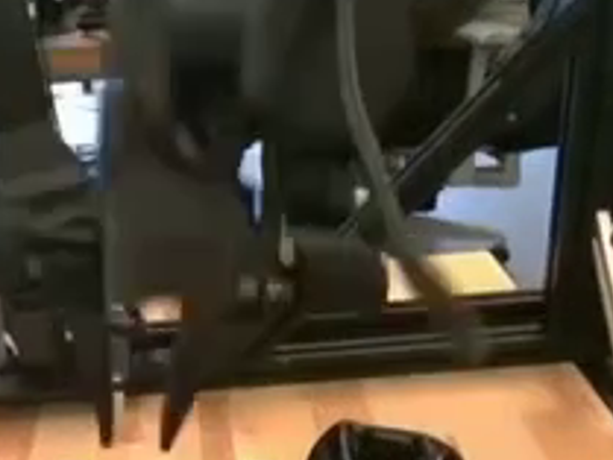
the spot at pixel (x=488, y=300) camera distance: 74.3 centimeters
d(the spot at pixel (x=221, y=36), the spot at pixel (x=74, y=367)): 38.9 centimeters
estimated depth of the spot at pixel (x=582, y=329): 68.2 centimeters
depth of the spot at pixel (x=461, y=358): 68.7 centimeters
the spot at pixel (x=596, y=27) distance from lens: 61.3 centimeters
